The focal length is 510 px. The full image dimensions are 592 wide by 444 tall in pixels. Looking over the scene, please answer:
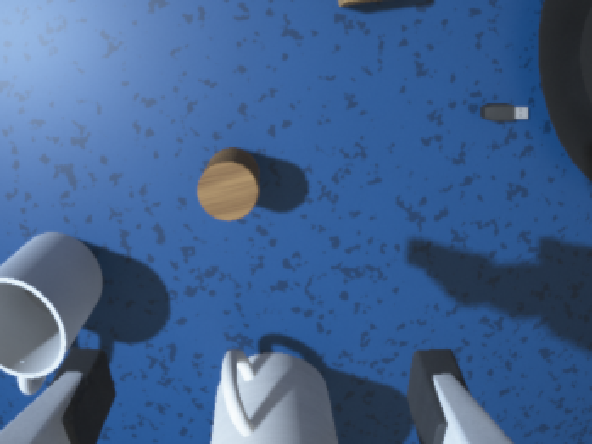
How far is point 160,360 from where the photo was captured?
38.5 centimetres

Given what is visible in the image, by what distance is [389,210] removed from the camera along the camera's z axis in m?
0.36

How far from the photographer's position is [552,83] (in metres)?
0.32

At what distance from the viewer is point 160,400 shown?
0.40 meters

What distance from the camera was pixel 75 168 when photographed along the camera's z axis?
1.100ft

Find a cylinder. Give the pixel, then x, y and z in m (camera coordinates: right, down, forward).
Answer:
(229, 185), at (-0.038, -0.021, 0.294)

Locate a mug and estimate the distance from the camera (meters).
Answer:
[275, 424], 0.306 meters

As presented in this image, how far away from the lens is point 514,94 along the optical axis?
338 millimetres

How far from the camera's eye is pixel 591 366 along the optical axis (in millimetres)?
419

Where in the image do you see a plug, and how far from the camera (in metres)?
(502, 112), 0.328 metres
